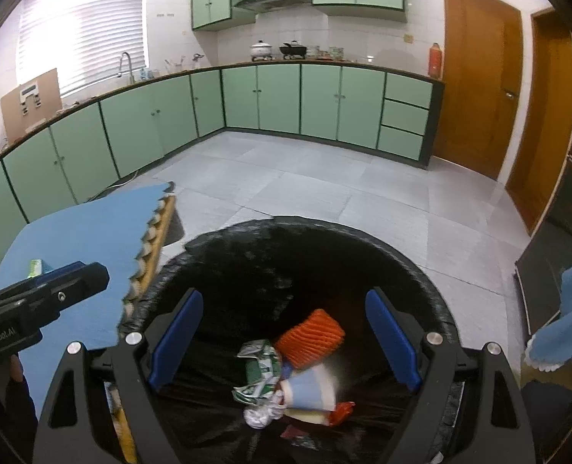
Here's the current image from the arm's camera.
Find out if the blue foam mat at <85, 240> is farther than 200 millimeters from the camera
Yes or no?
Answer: Yes
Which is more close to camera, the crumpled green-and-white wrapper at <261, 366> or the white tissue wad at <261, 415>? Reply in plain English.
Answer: Should be the white tissue wad.
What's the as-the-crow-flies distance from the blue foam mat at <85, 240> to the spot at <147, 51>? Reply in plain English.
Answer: Best guess: 2477 millimeters.
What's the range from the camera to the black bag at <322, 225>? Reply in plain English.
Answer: It's about 296 millimeters away.
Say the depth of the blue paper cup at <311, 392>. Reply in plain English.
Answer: About 285 millimeters from the camera.
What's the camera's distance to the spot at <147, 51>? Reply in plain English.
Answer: It's about 1537 millimeters away.
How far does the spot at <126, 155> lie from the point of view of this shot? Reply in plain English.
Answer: It's about 1491 millimeters away.
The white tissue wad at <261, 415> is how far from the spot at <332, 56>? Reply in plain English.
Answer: approx 2216 millimeters
